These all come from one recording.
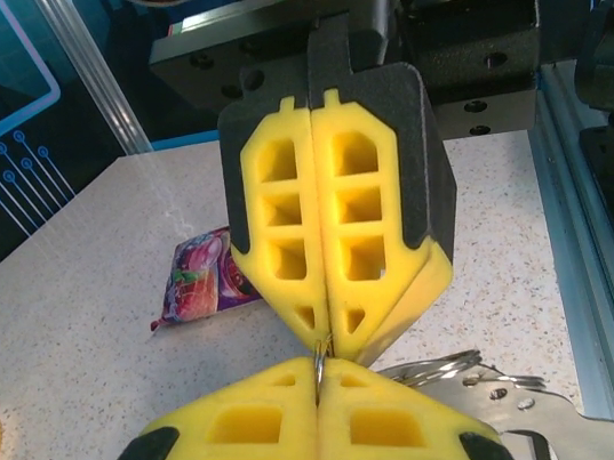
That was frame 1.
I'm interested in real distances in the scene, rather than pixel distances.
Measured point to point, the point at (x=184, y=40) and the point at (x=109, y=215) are 59.6 cm apart.
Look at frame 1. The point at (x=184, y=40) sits 12.0 cm from the camera.
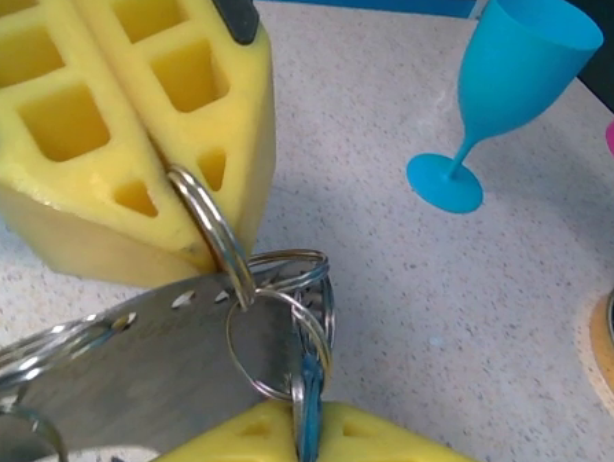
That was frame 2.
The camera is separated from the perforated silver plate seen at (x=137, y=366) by 9.4 cm.
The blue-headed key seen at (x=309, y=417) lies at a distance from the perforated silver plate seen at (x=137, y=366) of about 3.4 cm.
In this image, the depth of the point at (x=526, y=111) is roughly 38.9 cm.
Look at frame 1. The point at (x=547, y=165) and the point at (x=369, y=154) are 40.1 cm apart.
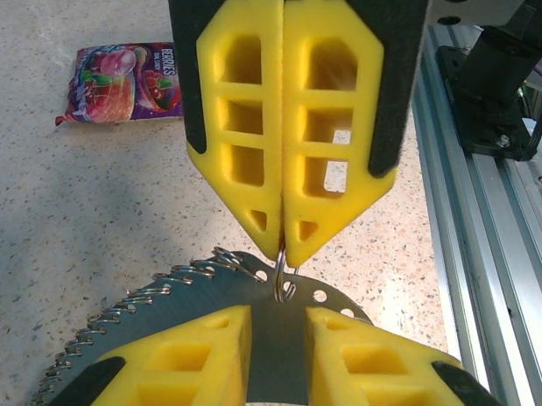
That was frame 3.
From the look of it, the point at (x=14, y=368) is 19.2 cm from the camera.
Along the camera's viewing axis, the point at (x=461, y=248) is 26.6 cm out.
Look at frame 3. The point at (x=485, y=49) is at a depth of 34.1 cm.
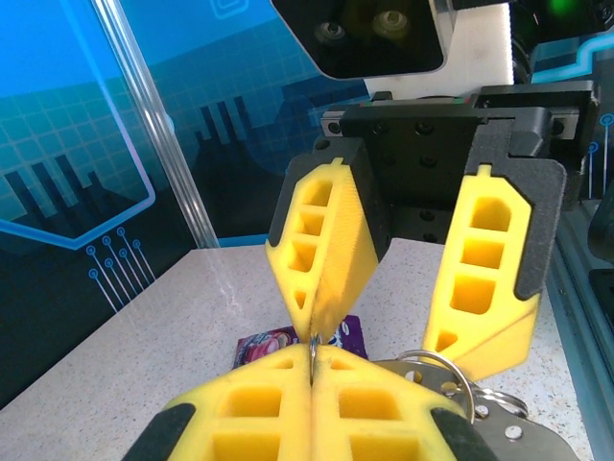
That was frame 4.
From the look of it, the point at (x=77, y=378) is 54.6 cm from the camera.
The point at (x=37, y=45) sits 62.8 cm from the camera.
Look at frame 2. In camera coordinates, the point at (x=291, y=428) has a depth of 8.0 cm.
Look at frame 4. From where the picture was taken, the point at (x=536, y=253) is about 9.4 cm away.
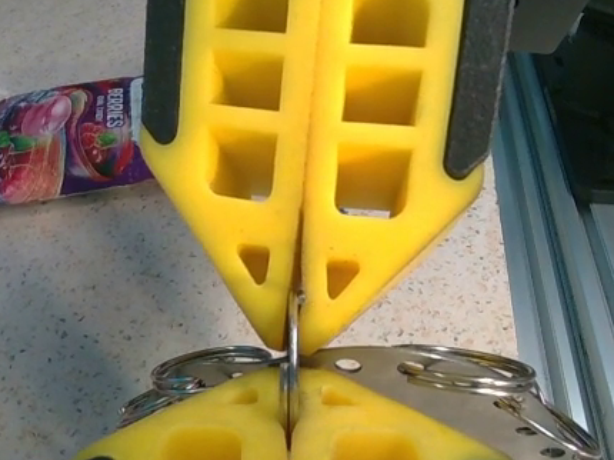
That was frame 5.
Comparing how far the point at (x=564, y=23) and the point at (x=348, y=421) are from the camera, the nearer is the point at (x=348, y=421).
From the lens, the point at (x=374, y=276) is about 8.0 cm away.
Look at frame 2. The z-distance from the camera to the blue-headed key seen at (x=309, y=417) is 7.9 cm.
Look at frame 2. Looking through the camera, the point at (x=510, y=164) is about 54.1 cm away.
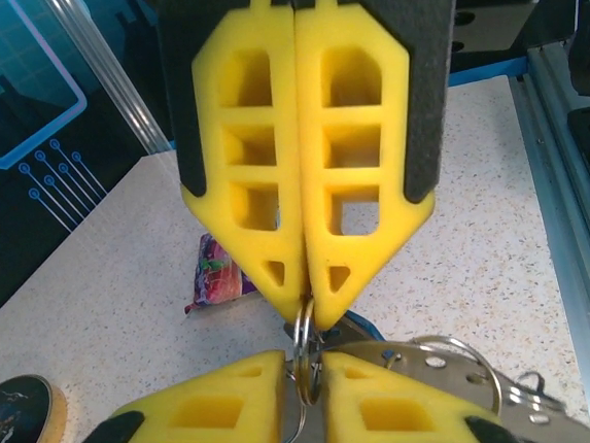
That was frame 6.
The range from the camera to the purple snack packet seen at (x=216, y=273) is 40.7 cm.
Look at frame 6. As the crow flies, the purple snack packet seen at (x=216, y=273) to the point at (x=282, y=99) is 35.3 cm.
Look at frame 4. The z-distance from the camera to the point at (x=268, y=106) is 72.8 cm.
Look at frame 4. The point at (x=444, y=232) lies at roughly 16.2 cm from the camera.
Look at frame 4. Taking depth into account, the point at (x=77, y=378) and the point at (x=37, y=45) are 55.2 cm apart.
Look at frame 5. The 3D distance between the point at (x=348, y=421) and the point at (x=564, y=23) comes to 9.7 cm.
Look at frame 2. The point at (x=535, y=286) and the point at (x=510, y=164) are 15.6 cm apart.
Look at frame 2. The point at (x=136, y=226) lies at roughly 7.5 cm from the camera.
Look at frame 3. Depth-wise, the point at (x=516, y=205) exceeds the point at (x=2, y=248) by 5.9 cm.
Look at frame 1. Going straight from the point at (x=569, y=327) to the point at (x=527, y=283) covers 4.4 cm.
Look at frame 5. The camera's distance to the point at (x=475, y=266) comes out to 31.2 cm.
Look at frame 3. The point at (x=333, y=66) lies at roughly 7.4 cm from the camera.
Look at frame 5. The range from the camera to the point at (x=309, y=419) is 7.5 cm.
